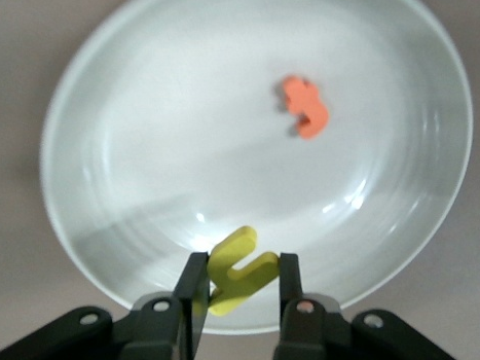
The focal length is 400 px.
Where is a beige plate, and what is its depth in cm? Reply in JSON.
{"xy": [146, 90], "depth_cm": 17.3}
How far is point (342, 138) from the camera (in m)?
0.206
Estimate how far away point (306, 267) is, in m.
0.238
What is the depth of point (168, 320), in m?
0.112
